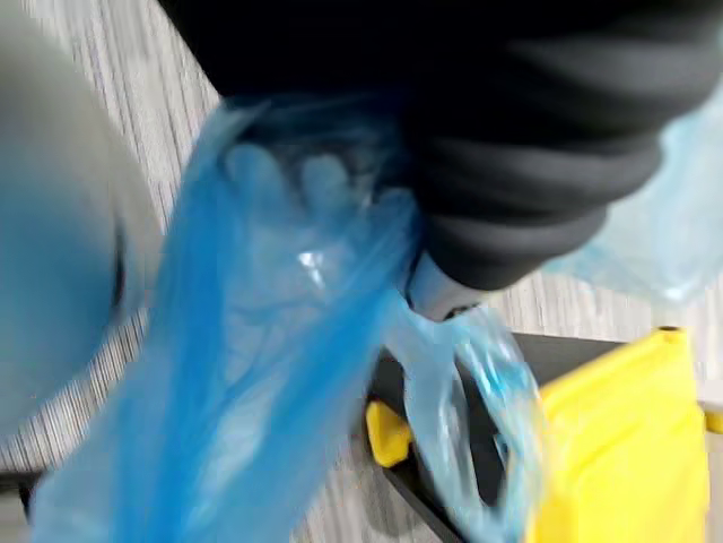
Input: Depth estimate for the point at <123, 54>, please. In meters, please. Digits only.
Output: 0.500
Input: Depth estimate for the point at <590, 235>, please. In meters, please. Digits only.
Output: 0.060
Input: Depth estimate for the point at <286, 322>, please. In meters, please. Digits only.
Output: 0.113
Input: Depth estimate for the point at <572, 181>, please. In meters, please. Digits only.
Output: 0.046
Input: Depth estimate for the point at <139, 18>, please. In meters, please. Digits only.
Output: 0.509
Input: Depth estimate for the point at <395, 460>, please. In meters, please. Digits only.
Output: 0.639
